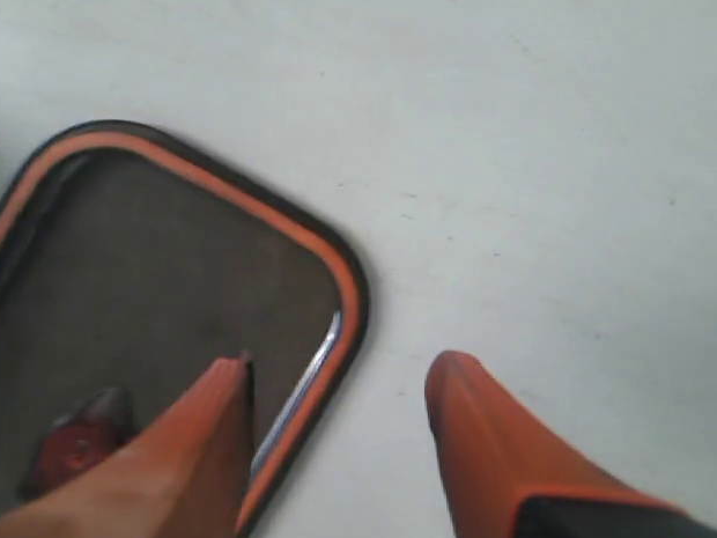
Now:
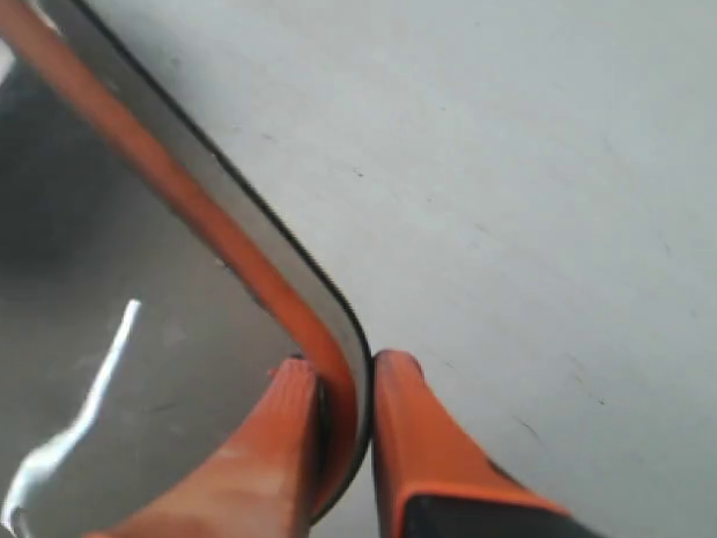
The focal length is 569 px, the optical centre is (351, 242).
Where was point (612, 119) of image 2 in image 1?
[513, 17]
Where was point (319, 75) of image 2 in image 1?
[154, 80]
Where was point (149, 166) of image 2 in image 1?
moved
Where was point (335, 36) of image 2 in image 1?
[155, 26]
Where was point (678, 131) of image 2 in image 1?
[592, 5]
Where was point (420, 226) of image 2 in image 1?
[336, 216]
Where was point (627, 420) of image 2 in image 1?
[633, 349]
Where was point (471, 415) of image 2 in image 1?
hidden
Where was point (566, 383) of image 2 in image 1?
[554, 333]
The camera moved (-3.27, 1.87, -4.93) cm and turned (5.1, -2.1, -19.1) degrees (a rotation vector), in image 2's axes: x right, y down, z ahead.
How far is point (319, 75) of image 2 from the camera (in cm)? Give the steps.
In image 1: (154, 80)
Lens distortion: small
With the camera's turn undone = (154, 80) rotated by (-5.1, 2.1, 19.1) degrees = (234, 84)
Shift in x = 234 - 319 = -85 px
Pixels from centre = 234 - 351 = -117 px
Depth = (focal length * move right - pixels from centre * move ahead) / shift = (569 * (-3.27) - (-117) * (-4.93)) / (-85) = (-1860.63 - 576.81) / (-85) = -2437.44 / (-85) = 28.7 cm
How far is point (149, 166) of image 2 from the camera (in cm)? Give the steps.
In image 1: it moved, so can't triangulate
Depth ~ 9.1 cm
